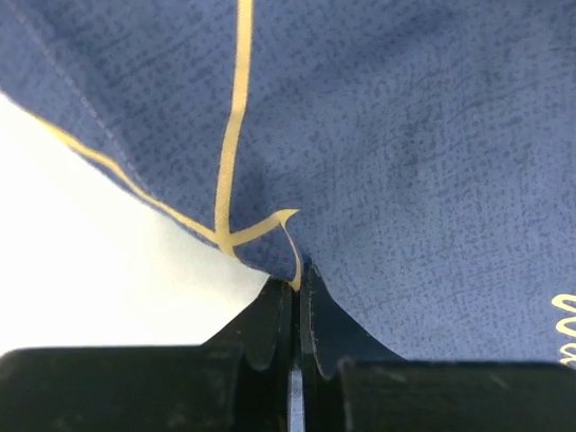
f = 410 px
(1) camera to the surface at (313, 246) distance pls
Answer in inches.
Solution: The distance between the lens and the surface at (313, 246) is 5.6 in.
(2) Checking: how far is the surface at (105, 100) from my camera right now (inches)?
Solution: From the viewpoint of this photo, the surface at (105, 100) is 4.5 in away.
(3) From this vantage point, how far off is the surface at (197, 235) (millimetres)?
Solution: The depth of the surface at (197, 235) is 133 mm.
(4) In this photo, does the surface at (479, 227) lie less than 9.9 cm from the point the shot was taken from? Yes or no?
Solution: no
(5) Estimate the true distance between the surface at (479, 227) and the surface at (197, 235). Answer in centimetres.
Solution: The segment joining the surface at (479, 227) and the surface at (197, 235) has a length of 9.7 cm.
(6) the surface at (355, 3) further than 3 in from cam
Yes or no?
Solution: yes
